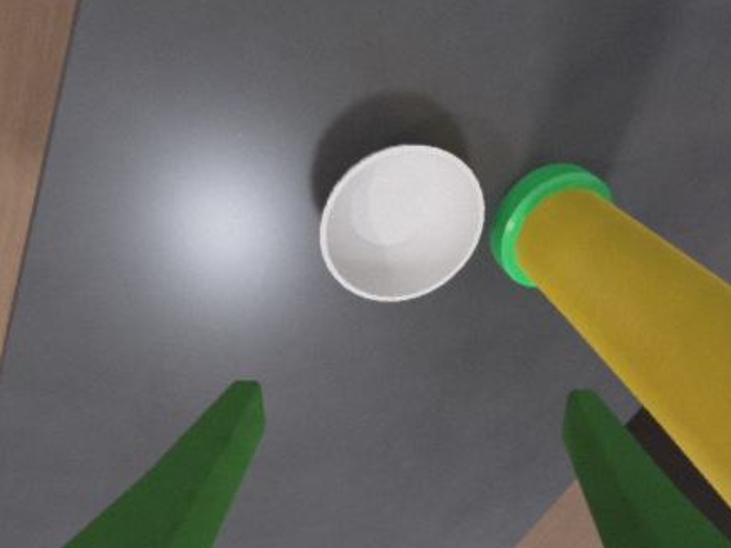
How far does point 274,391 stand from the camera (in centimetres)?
37.7

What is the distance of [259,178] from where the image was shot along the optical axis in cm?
29.1

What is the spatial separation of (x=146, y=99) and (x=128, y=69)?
0.01m

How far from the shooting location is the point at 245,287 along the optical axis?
0.33 m

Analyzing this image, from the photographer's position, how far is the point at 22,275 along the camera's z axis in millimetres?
289

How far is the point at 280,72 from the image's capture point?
0.872 ft

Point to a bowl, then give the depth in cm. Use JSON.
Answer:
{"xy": [401, 222], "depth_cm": 32.3}

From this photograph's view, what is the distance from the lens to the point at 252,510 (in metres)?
0.44

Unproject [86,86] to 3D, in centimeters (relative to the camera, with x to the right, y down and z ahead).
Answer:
(-12.3, -8.3, 25.1)

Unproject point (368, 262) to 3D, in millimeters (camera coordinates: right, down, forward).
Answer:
(3, -6, 322)

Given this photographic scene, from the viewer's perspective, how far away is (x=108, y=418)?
35.1cm

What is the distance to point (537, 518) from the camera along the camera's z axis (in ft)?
2.01

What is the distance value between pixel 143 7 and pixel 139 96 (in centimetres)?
3.8
